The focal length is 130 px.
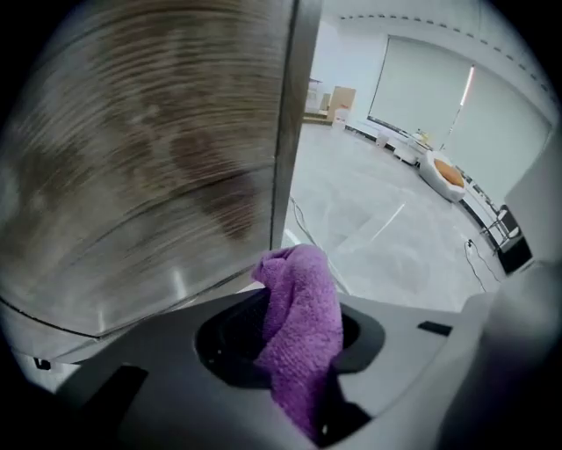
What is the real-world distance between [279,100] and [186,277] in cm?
18.3

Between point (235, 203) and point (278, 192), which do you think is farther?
point (278, 192)

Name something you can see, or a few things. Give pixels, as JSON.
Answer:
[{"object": "cloth", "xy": [300, 330]}]

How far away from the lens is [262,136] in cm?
7.7

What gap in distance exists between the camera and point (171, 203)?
0.227 feet

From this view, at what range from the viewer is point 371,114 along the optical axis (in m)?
2.065

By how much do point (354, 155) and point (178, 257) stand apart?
1.705 metres

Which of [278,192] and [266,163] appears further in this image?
[278,192]

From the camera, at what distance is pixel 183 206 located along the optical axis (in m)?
0.076

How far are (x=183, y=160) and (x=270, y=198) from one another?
0.079m

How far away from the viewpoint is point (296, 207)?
2.013ft

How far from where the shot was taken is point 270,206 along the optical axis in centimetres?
13.2

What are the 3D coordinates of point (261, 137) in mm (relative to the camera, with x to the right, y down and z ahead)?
(-15, -57, 78)

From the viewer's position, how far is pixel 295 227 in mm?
538

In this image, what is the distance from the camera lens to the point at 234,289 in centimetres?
22.1

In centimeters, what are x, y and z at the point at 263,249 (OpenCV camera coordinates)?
(-2.9, 3.6, 18.8)

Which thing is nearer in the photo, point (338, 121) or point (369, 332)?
point (369, 332)

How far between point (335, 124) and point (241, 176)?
11.603 feet
